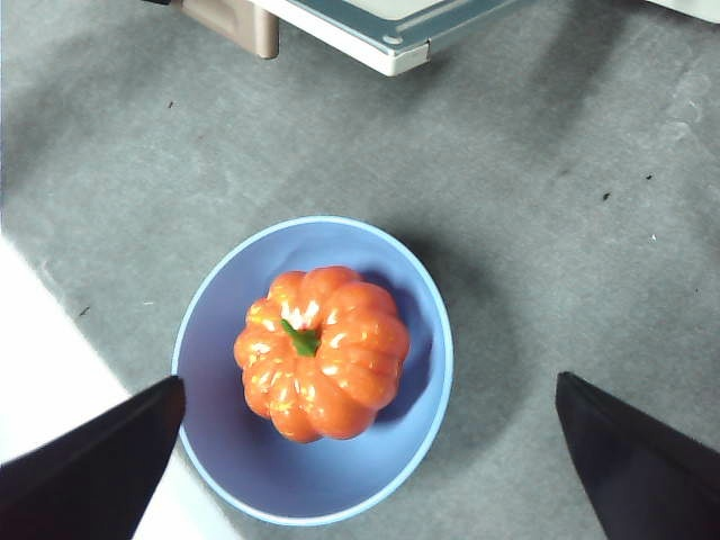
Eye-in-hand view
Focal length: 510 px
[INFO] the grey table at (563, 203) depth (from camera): 26.3 cm
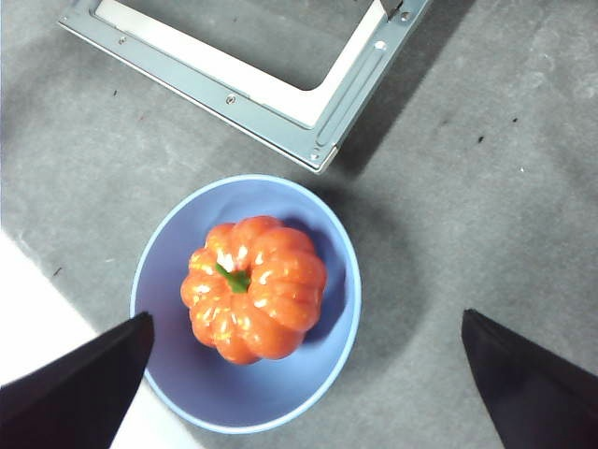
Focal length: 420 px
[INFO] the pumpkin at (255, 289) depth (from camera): 21.7 cm
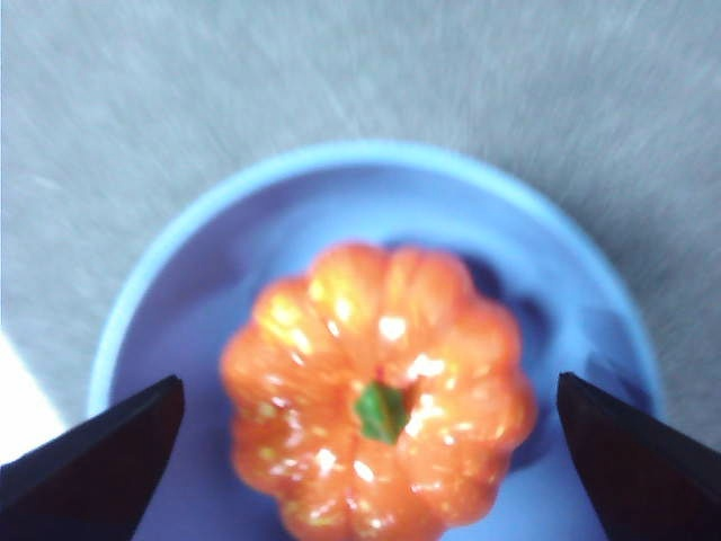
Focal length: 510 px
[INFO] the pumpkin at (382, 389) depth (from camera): 11.5 cm
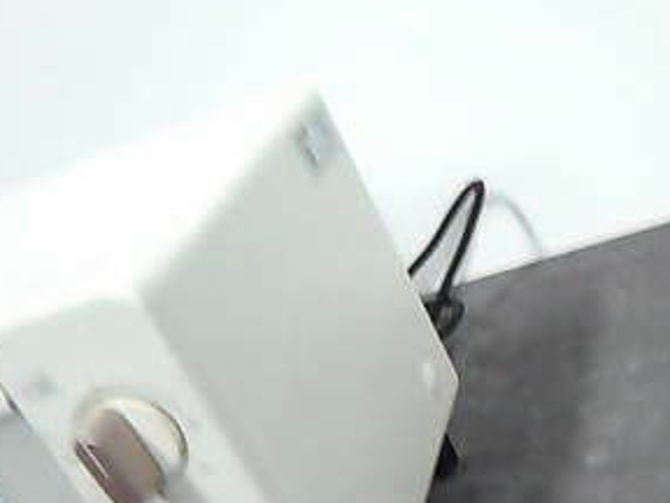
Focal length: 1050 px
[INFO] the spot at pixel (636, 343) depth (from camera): 58.3 cm
